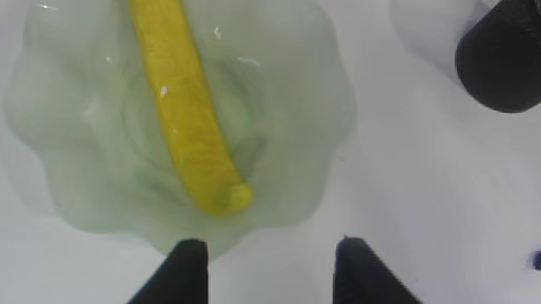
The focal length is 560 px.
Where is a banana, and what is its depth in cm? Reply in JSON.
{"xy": [216, 187], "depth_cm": 33.6}
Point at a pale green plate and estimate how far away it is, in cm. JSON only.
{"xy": [78, 103], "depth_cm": 38.7}
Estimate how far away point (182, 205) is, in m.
0.381
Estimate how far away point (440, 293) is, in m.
0.398
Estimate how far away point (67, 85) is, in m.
0.381
